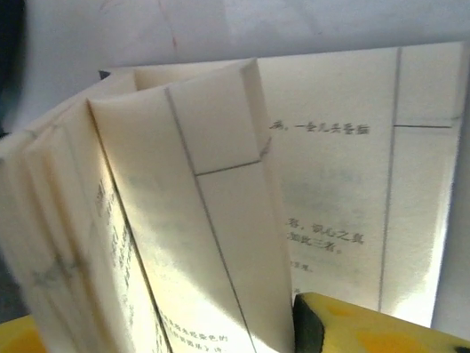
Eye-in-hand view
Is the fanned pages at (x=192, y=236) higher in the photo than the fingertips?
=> Yes.
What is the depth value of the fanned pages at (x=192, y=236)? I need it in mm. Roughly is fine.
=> 76 mm.
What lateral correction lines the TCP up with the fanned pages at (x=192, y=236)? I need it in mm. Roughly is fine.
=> Left 5 mm.
